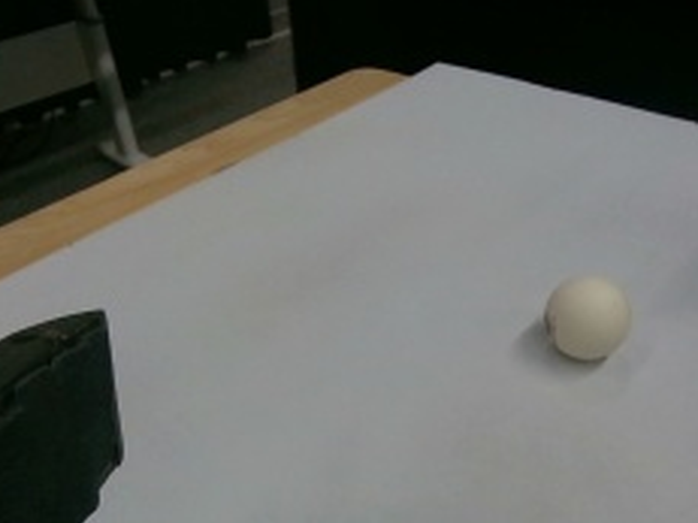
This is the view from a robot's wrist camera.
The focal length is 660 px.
Q1. What's the minimum gripper opening that fits around the ball seen at [587, 318]?
A1. 1.5in, roughly.

